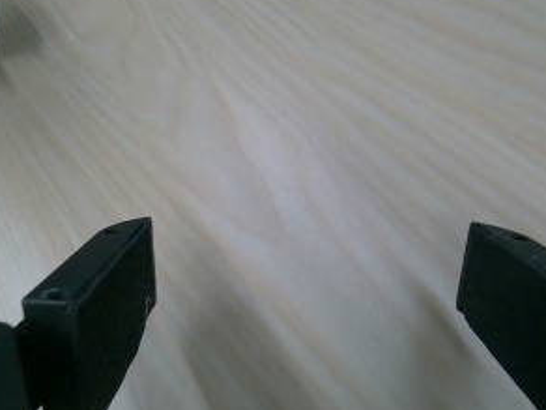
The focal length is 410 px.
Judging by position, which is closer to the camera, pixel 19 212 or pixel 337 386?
pixel 337 386

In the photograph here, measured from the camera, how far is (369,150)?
0.458 ft

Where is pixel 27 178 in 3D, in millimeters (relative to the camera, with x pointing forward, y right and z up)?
(141, -87, 9)

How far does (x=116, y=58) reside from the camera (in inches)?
6.68

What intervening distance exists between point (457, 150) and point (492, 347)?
0.075 metres

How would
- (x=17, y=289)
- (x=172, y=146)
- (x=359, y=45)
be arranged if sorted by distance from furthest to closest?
(x=359, y=45), (x=172, y=146), (x=17, y=289)

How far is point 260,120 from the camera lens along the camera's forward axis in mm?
149

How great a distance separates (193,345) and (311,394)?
0.034 meters

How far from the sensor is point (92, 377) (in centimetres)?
6.5

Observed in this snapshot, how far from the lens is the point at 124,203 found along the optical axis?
134mm

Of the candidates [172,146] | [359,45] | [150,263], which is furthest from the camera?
[359,45]

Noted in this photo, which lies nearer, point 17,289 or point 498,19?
point 17,289

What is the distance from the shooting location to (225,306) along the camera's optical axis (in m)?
0.116

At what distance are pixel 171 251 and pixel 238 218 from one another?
23 millimetres

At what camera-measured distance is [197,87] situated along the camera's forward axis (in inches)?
6.25

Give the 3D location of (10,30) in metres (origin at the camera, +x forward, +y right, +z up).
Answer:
(0.184, -0.120, 0.080)

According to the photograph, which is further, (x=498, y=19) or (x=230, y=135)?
(x=498, y=19)

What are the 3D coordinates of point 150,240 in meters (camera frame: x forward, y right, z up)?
(0.090, -0.027, -0.008)

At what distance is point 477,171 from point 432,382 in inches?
2.72

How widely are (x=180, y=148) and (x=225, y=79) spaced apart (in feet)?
0.118

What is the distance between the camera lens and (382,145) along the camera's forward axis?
14.0cm

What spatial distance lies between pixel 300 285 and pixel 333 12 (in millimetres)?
123

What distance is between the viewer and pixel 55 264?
12.5cm
